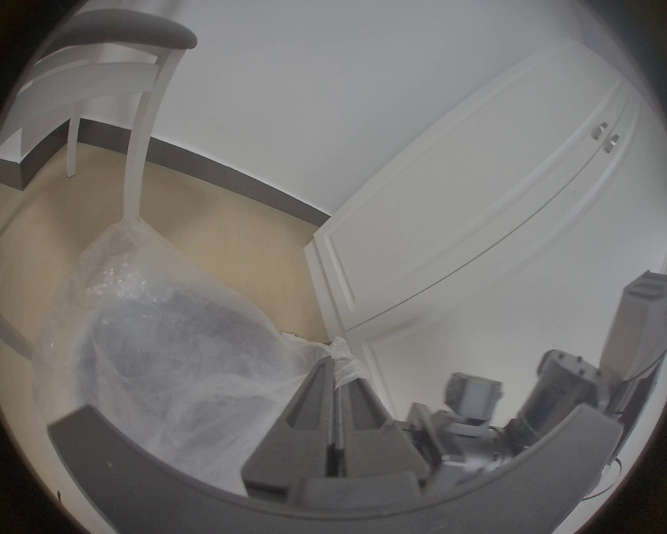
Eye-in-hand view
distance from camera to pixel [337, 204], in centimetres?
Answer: 87.9 centimetres
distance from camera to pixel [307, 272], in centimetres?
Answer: 70.2 centimetres
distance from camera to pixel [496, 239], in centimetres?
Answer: 29.2 centimetres
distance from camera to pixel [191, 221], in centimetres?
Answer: 44.2 centimetres
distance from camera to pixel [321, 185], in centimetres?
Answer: 76.1 centimetres
